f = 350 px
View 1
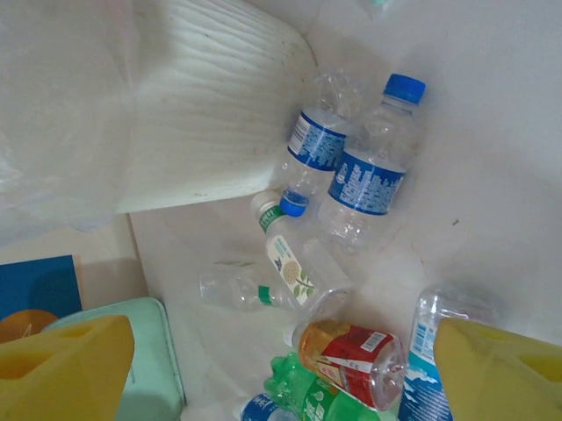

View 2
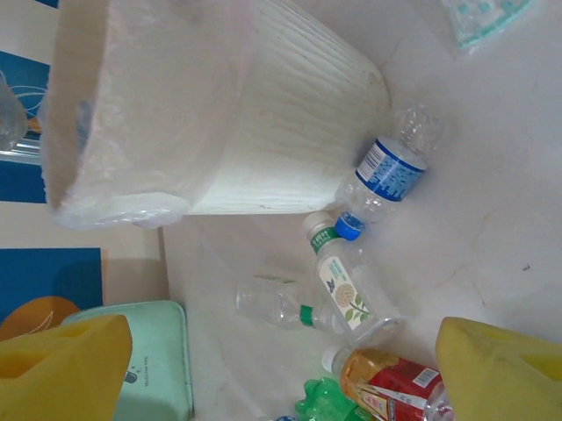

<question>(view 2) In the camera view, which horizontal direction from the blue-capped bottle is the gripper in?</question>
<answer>left</answer>
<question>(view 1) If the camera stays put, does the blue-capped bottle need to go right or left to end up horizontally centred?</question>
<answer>left</answer>
